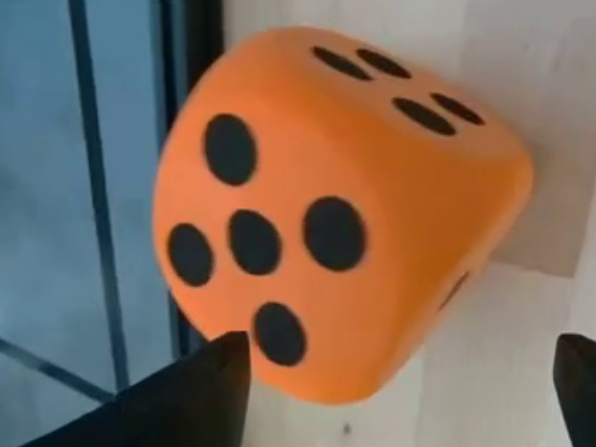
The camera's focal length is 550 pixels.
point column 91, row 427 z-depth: 7 centimetres.
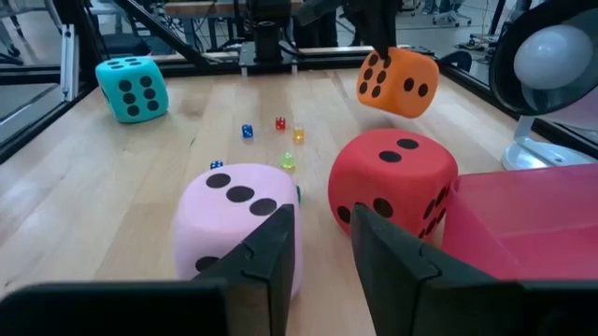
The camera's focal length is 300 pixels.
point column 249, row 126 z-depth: 42 centimetres.
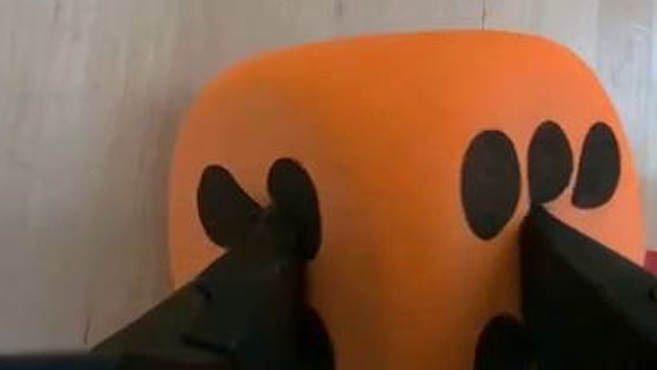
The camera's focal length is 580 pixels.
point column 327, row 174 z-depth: 9 centimetres.
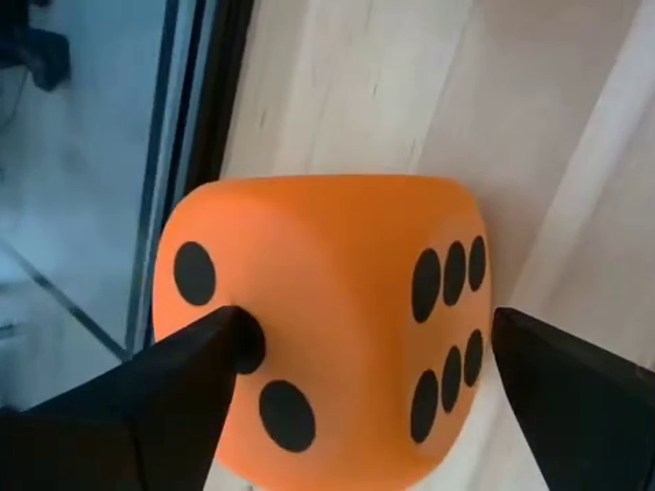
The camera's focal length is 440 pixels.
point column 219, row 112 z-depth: 22 centimetres.
